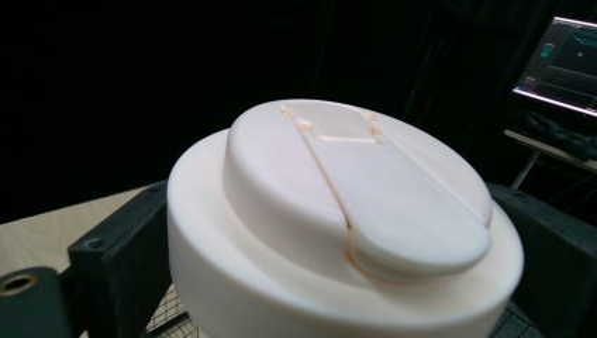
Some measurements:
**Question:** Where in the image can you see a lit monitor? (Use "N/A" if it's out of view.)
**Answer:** 562,66

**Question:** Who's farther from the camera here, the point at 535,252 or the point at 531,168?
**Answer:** The point at 531,168.

